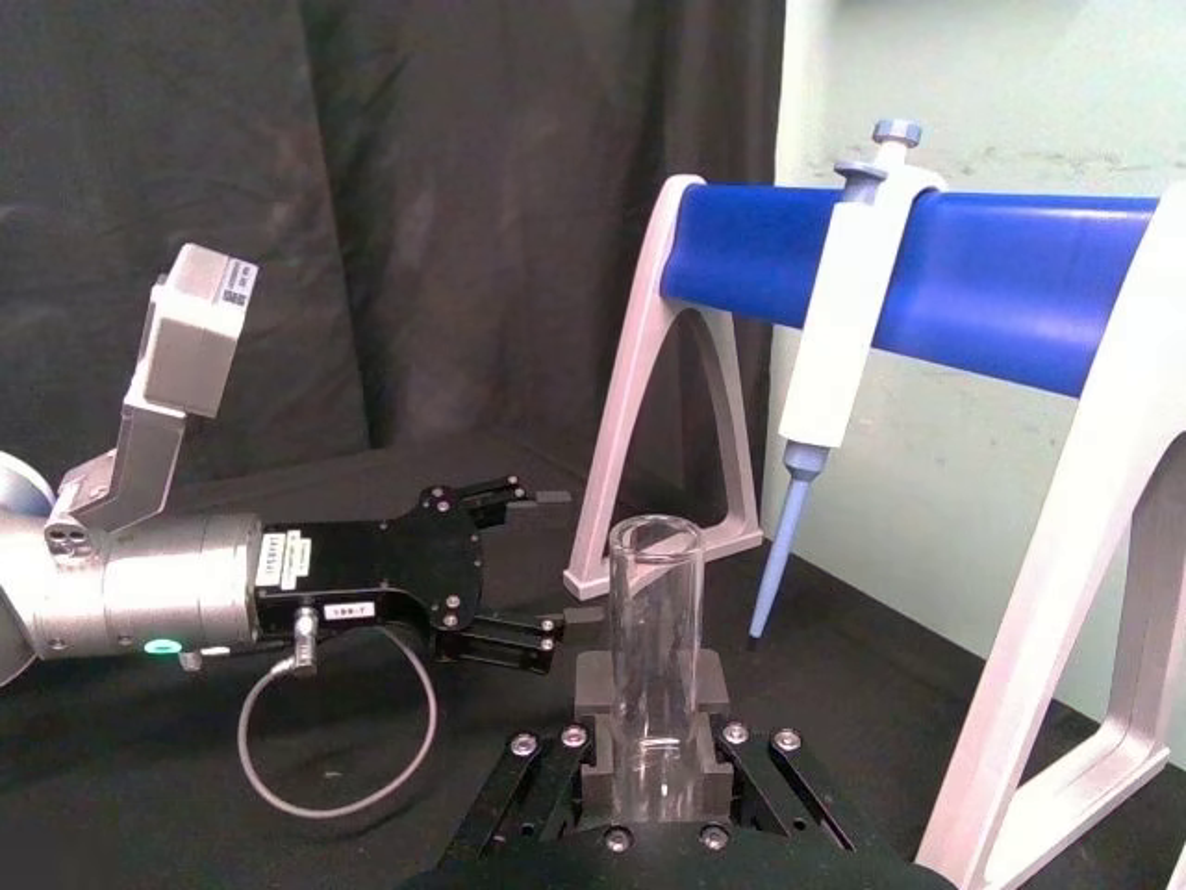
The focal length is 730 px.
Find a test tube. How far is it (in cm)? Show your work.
Position in the image: (656, 551)
Opposite edges: (614, 669), (695, 669)
Apparent size = 695 - 614 = 81 px
Actual size ≈ 1.6 cm
Depth = focal length · actual size / apparent size = 730 · 1.6 / 81 = 14.4 cm
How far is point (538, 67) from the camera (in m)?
0.714
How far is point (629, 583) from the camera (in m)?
0.137
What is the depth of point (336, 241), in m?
0.677
